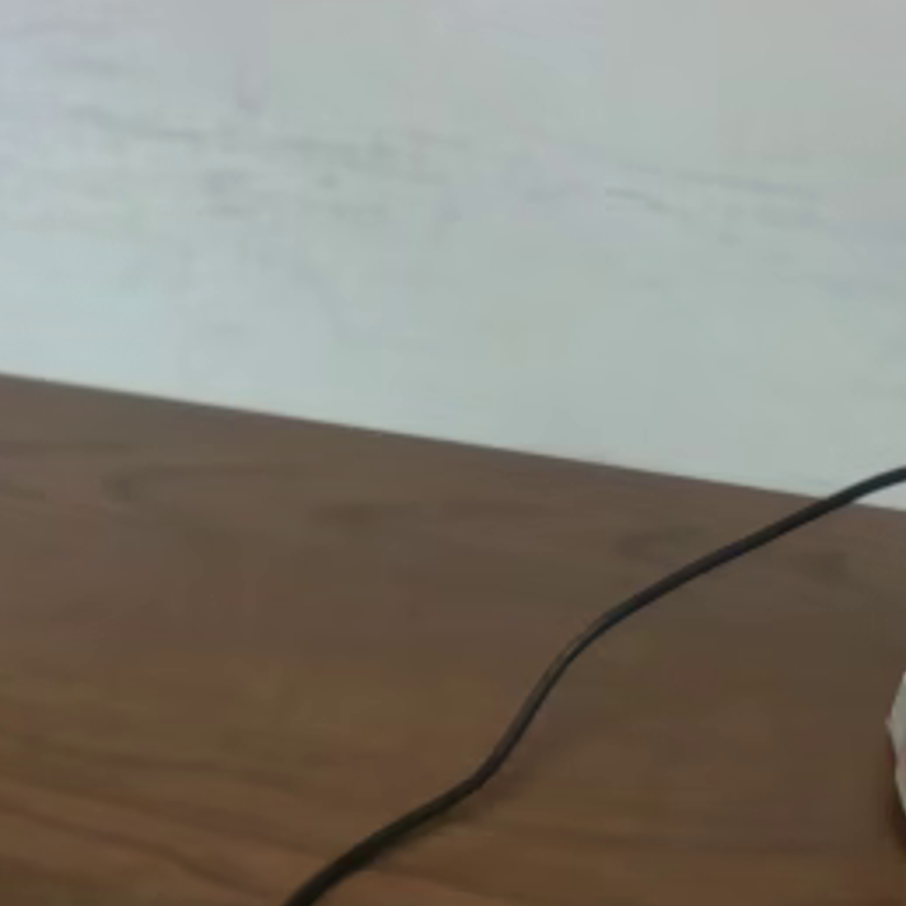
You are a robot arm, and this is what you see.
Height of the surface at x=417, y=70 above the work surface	0.180 m
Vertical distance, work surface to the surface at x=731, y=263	0.112 m
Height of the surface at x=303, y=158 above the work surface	0.135 m
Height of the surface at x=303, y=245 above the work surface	0.092 m
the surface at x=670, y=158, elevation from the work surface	0.156 m
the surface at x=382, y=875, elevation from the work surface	0.000 m
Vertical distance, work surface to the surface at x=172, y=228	0.093 m
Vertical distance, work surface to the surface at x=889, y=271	0.118 m
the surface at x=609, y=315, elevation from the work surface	0.077 m
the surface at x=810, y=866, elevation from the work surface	0.000 m
